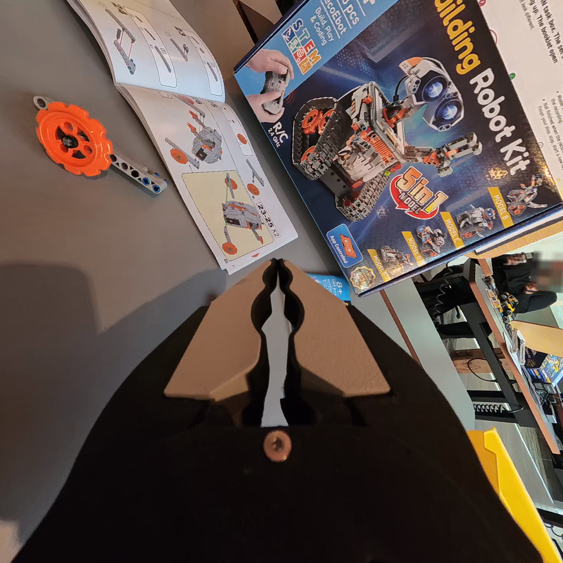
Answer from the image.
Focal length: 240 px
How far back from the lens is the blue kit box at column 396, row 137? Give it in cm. 25.7cm.
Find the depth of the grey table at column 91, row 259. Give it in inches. 6.1in.
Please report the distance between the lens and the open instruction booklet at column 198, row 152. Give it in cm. 23.0cm.
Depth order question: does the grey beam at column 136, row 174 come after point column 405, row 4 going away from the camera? No.
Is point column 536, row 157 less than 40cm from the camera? Yes.
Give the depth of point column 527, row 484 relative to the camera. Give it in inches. 133.4in.
